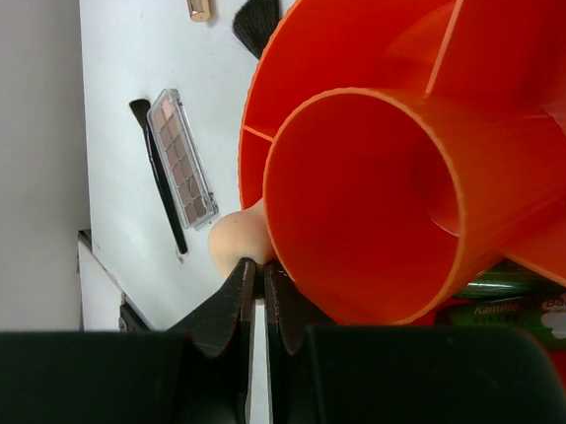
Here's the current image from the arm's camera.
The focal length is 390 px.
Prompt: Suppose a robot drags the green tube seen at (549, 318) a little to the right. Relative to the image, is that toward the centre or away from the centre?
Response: away from the centre

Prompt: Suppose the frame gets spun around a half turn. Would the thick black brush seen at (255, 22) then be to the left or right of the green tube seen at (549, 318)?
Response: right

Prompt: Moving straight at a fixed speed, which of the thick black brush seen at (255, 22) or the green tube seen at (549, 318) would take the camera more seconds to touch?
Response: the thick black brush

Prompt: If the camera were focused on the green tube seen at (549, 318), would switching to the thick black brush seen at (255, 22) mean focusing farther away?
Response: yes

